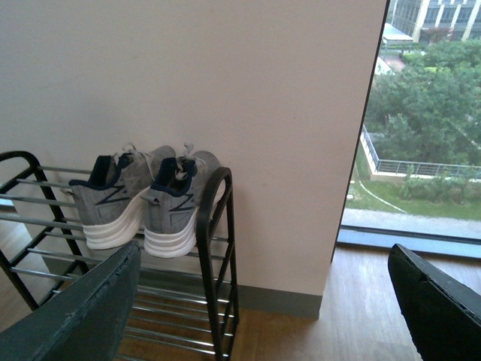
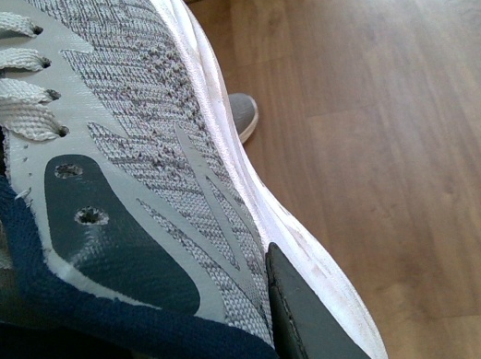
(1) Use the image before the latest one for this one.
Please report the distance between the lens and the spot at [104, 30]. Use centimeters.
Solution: 53.1 cm
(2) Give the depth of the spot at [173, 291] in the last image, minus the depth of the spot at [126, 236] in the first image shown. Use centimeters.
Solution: -37.6 cm
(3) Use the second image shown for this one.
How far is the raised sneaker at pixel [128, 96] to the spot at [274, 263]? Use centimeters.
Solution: 5.3 cm
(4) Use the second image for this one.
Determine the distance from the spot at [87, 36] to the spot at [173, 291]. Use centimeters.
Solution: 7.6 cm
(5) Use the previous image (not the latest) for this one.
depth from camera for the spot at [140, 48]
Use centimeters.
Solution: 53.9 cm
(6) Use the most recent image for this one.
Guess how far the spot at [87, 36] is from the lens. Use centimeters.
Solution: 9.8 cm
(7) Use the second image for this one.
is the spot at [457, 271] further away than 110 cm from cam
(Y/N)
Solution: N
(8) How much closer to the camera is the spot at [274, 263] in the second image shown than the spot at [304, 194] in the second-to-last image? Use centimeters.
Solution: 57.0 cm
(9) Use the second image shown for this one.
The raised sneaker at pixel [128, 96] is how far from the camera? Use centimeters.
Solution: 8.7 cm
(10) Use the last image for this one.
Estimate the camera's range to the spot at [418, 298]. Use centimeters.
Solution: 47.4 cm
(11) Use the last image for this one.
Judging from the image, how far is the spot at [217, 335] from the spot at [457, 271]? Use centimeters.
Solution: 51.1 cm
